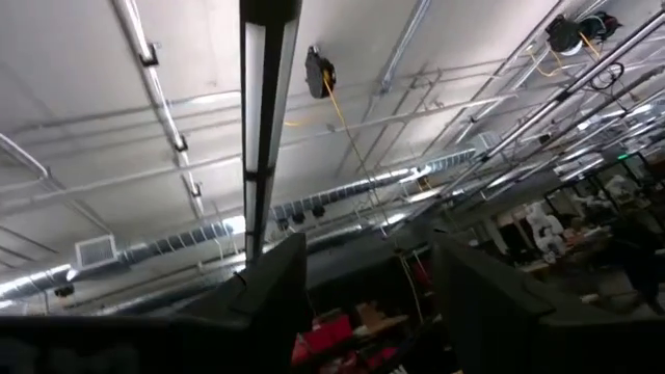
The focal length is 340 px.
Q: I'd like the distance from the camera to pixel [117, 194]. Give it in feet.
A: 10.1
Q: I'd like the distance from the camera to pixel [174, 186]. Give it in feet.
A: 10.8
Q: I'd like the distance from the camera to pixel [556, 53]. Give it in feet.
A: 12.0
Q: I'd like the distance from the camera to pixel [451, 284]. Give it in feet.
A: 0.3
